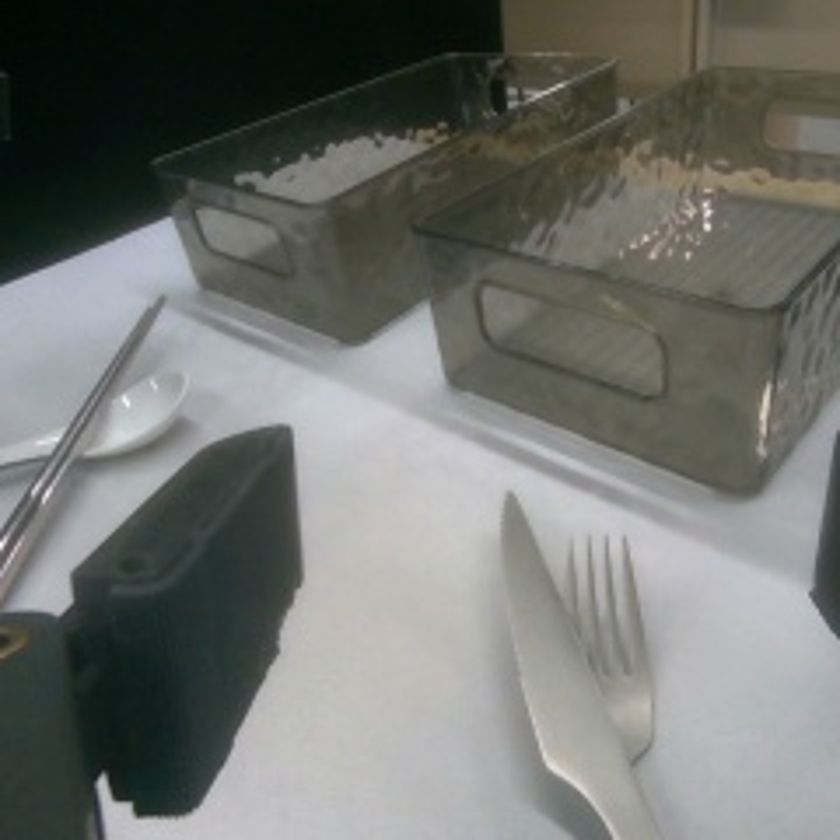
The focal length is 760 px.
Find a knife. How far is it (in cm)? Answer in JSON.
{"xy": [579, 743], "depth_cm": 18.8}
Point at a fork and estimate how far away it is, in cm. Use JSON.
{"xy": [610, 628], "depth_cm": 23.1}
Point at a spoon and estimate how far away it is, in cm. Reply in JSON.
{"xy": [141, 411], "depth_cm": 34.7}
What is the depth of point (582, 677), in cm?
20.3
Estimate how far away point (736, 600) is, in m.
0.235
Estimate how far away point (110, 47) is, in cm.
81.7
